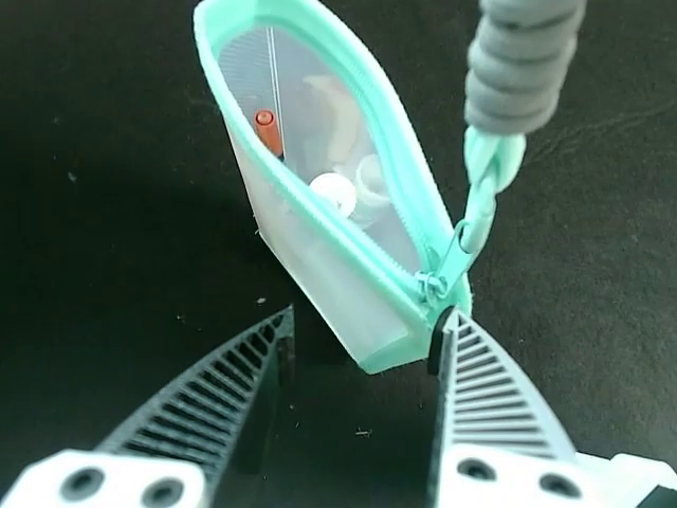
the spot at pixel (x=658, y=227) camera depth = 367 mm
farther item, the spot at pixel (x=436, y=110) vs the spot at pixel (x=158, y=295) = the spot at pixel (x=436, y=110)
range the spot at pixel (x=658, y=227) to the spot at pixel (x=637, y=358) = 102 mm
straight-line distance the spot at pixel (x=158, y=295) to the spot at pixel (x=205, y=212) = 63 mm
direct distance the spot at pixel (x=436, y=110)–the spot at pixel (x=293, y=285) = 170 mm
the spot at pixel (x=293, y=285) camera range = 324 mm
